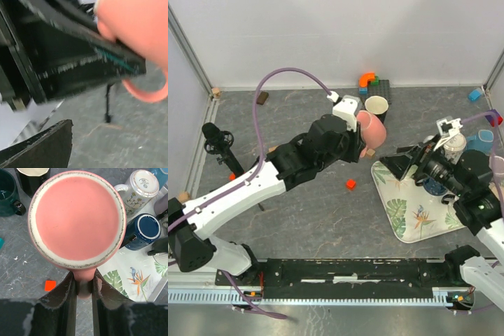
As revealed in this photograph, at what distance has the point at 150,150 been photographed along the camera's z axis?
49.0 cm

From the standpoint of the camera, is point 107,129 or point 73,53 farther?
point 107,129

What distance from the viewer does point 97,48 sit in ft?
0.642

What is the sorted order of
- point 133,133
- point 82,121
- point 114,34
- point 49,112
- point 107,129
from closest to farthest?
1. point 114,34
2. point 133,133
3. point 107,129
4. point 82,121
5. point 49,112

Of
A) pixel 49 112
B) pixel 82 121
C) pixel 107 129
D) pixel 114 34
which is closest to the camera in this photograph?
pixel 114 34

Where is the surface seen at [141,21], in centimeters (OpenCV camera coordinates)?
(3.7, -4.0, 16.7)

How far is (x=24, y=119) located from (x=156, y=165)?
542 mm

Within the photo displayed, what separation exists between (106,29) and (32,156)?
4.54 inches

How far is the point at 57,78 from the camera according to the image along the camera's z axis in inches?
8.27

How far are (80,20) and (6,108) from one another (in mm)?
705

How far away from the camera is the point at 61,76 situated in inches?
8.26

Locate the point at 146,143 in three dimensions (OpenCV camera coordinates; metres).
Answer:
(0.123, 0.120, 0.509)

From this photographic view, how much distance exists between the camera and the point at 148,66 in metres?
0.633

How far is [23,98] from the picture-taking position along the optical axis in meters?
0.202

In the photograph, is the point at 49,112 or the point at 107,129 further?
the point at 49,112

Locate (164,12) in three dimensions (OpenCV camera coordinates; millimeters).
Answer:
(50, -45, 159)

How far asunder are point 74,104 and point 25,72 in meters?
0.590

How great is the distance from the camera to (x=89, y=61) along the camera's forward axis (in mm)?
202

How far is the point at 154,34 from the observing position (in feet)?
0.553

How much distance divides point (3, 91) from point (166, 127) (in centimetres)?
37.4

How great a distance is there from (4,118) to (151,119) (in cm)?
50.8

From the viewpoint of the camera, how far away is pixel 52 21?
0.180 m

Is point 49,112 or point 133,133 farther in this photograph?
point 49,112
